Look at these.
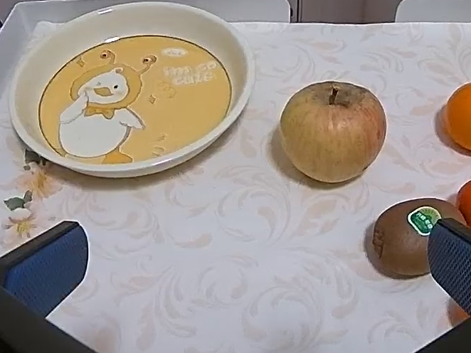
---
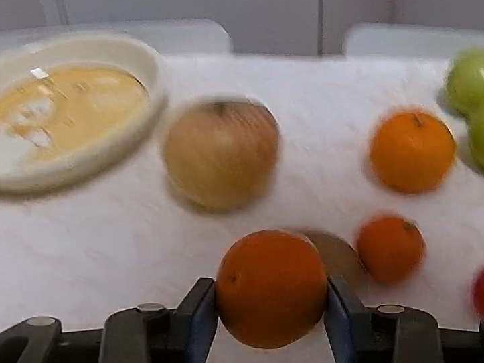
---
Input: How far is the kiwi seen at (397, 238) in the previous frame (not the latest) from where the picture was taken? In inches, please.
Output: 12.1 in
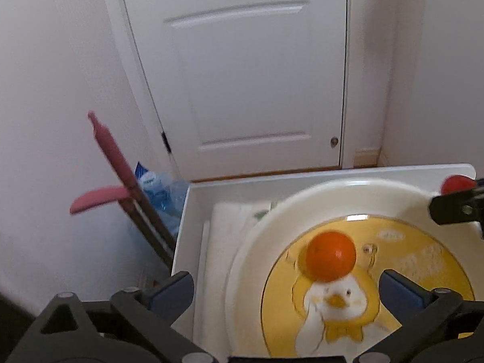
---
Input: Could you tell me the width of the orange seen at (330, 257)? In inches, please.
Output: 1.4 in
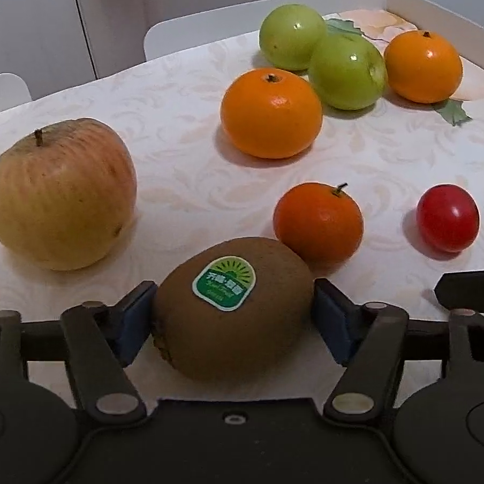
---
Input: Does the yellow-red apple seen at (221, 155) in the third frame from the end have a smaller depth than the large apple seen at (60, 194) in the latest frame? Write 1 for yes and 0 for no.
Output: 0
